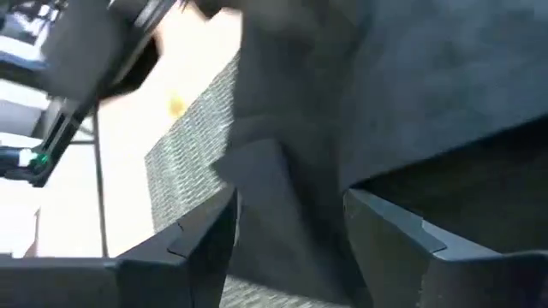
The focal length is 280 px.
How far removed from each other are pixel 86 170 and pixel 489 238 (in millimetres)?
505

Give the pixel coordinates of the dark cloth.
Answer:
[428,85]

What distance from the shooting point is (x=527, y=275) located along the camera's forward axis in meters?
0.04

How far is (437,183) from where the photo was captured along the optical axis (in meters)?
0.13

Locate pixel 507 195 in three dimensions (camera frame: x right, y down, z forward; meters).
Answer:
(0.096, 0.017, 0.112)

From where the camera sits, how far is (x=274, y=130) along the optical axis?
7.61 inches

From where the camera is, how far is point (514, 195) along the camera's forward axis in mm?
111

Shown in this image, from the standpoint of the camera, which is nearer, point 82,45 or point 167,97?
point 82,45

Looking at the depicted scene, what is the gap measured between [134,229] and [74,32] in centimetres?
25.3

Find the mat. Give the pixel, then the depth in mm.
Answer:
(193,128), 268 mm

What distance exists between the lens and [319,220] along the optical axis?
0.16m

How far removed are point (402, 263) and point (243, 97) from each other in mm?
177

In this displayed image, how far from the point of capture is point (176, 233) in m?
0.07

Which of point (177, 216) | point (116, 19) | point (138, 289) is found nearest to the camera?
point (138, 289)

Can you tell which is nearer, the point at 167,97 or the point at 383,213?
the point at 383,213

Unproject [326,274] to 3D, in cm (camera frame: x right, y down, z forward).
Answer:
(3.0, 6.5, 15.0)

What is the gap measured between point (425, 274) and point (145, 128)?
0.33m

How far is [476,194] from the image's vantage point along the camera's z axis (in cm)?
11.8

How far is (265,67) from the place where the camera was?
21.0 cm
